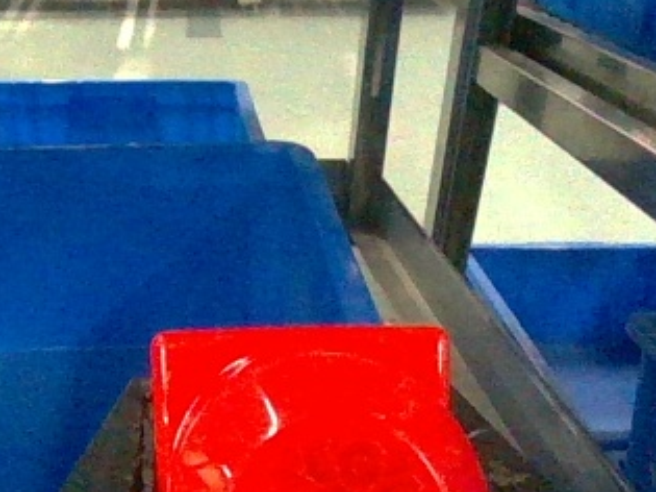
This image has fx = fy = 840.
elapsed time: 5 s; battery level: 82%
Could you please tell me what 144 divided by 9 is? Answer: 144 divided by 9 is 16.
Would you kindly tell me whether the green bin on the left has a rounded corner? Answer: The bin on the left is actually blue.
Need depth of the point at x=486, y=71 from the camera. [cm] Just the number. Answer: 96.3
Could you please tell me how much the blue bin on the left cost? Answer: I'm sorry, but the photo can't tell me what the bin cost.
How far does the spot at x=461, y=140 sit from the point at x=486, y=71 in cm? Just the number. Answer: 9.0
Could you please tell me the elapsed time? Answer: 5 seconds
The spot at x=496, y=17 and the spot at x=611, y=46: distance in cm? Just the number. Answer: 17.4
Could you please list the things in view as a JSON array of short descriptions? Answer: ["glossy red object", "blue plastic bins", "metal frame", "pale floor"]
